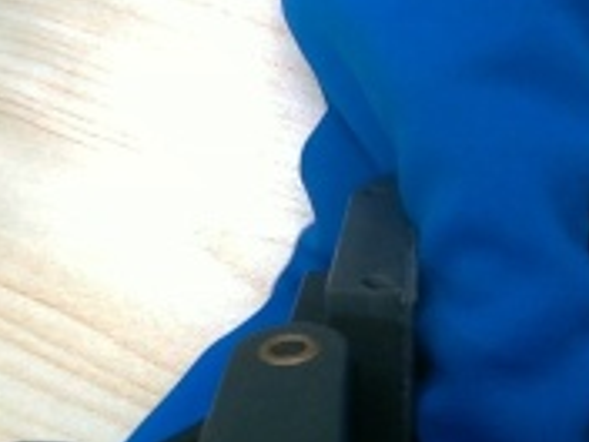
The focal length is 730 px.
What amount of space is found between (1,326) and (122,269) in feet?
0.073

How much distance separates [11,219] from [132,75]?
0.034 m

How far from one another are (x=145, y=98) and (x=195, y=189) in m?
0.021

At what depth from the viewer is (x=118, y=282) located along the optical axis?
13.4cm

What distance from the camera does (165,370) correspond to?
0.128 metres

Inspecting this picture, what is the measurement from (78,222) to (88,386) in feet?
0.095

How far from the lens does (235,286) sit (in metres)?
0.129

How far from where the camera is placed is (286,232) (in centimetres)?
12.8

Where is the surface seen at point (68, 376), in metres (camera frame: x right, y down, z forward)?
(-0.037, 0.026, 0.131)

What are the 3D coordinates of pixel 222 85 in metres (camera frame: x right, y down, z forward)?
(-0.013, -0.026, 0.140)

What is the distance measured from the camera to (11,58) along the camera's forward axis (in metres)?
0.151

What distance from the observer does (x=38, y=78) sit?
0.487 feet

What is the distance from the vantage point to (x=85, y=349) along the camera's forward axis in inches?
5.20

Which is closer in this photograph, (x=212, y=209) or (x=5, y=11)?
(x=212, y=209)

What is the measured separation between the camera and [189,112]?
0.459ft

